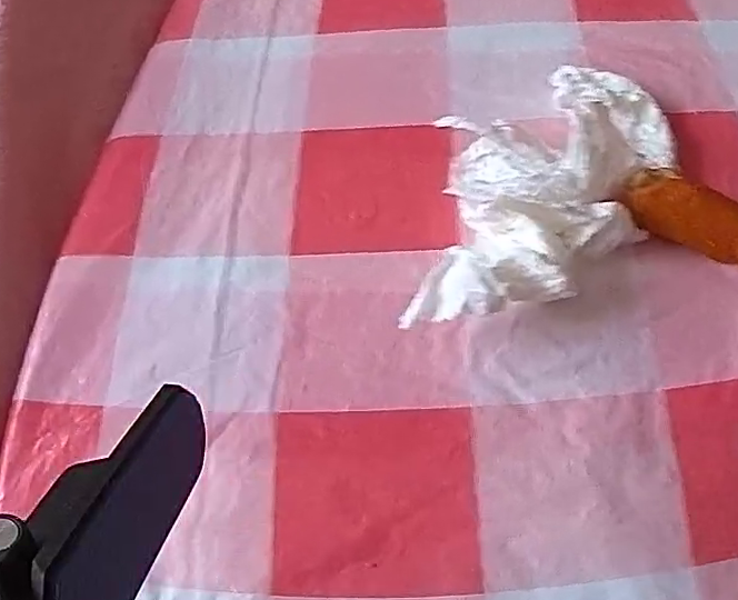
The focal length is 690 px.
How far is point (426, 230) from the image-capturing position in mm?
225

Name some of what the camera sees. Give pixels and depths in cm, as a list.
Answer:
- red-and-white checked cloth (476, 512): 17.9 cm
- crumpled white tissue (542, 189): 19.8 cm

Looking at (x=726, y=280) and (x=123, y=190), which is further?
(x=123, y=190)

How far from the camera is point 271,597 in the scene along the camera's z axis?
0.173 meters

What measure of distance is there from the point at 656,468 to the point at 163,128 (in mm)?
215

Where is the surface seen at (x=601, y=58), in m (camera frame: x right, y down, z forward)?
(0.093, -0.097, 0.253)

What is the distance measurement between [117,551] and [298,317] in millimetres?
130

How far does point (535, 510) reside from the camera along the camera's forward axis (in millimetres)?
177

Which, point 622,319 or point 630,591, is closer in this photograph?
point 630,591

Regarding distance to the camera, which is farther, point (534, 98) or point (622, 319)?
point (534, 98)

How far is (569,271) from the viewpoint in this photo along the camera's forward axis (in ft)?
0.623

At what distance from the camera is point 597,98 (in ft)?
0.739

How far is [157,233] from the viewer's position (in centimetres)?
23.6

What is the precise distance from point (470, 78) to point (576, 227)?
0.091 metres

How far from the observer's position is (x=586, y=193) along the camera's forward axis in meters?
0.198

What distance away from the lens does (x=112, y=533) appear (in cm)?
8.8

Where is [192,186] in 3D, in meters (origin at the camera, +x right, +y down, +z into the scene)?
(-0.065, -0.040, 0.244)

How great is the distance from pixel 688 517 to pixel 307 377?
0.116 meters
